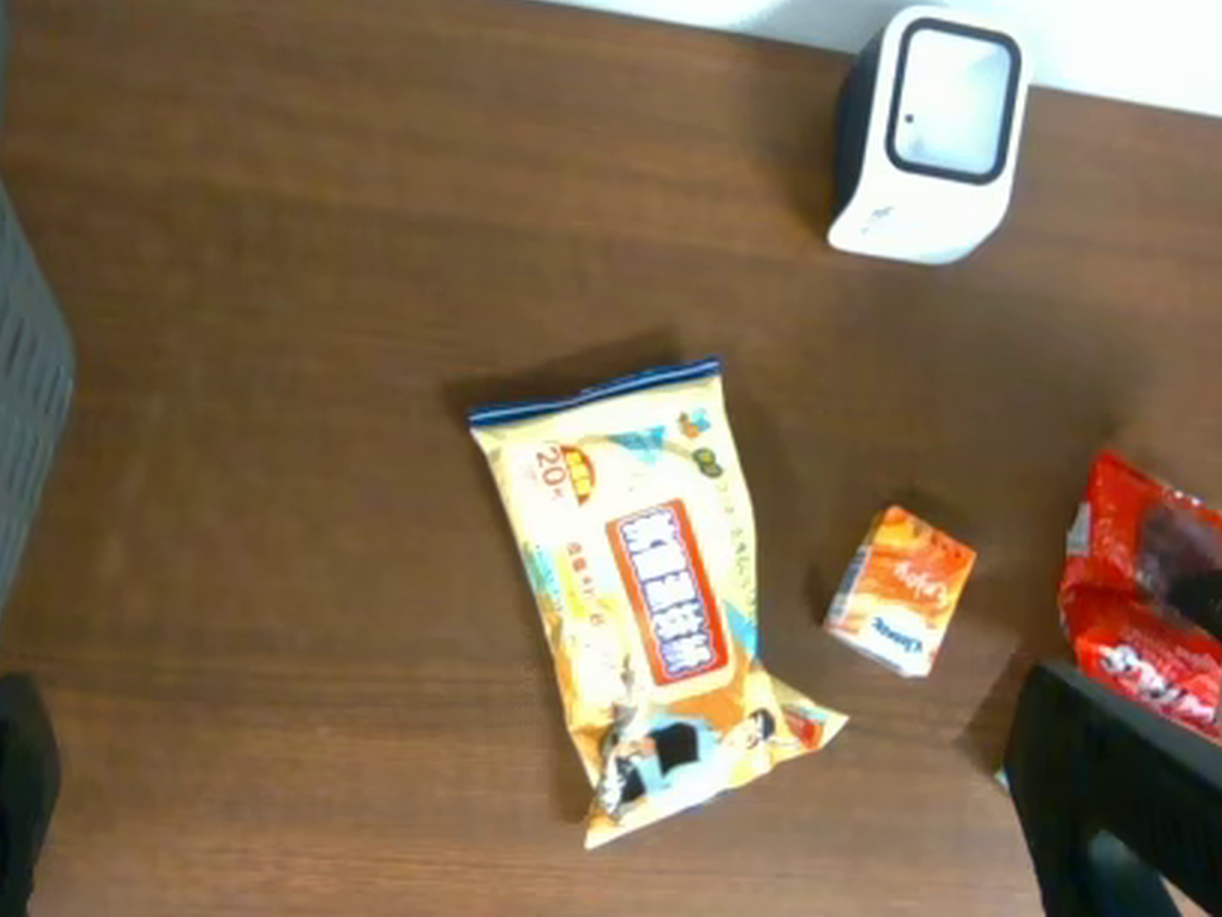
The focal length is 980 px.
Operator: For the orange box located at (900, 597) to end up horizontally centred in the image, which way sideways does it need to move?
Robot: Left
Operator: Toward the orange box located at (900, 597), does the snack bag located at (612, 457) need to move up or down in the image?
Robot: Down
Operator: Pick the orange box located at (900, 597) as your reference: is the snack bag located at (612, 457) to the left or to the right in the frame?
Robot: Left
Operator: Please say whether the orange box located at (900, 597) is narrow enough for gripper fingers that open to 10 centimetres. Write 1 for yes and 0 for no.
Robot: 1
